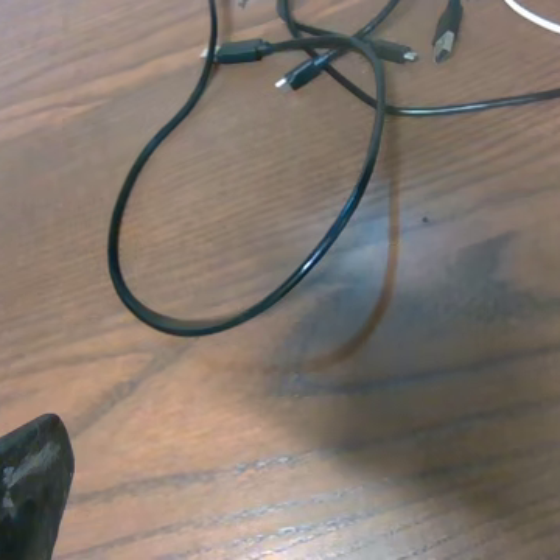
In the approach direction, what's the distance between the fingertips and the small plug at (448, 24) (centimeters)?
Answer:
23.9 centimeters
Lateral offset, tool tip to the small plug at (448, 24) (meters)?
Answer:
Right: 0.076 meters
